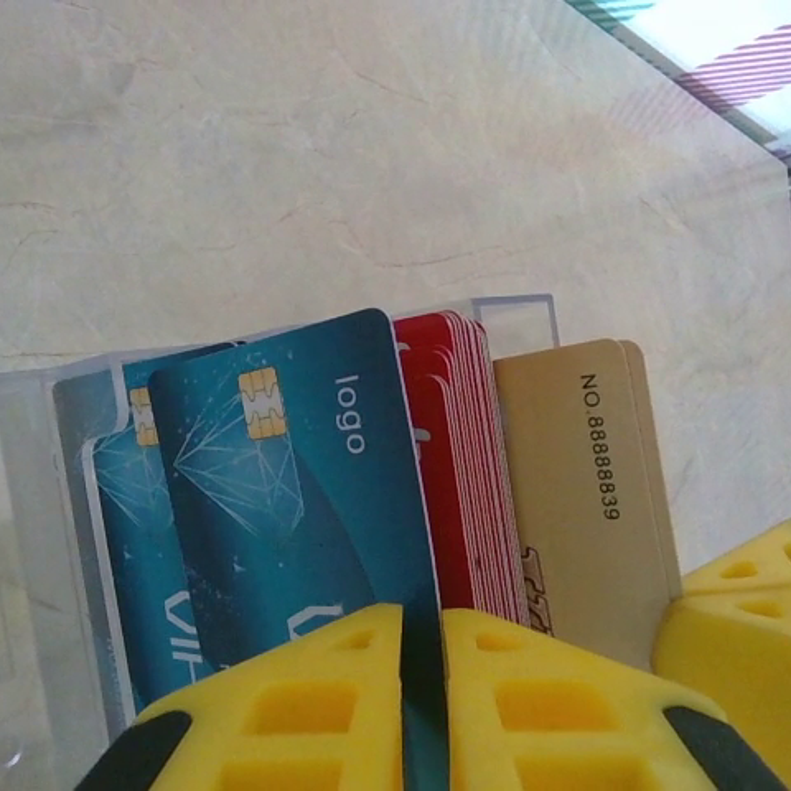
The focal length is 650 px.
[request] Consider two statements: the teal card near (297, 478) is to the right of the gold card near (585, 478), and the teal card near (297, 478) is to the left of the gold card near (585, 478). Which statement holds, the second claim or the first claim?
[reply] the second claim
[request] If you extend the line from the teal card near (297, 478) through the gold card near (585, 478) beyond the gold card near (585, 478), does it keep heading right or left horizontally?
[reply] right
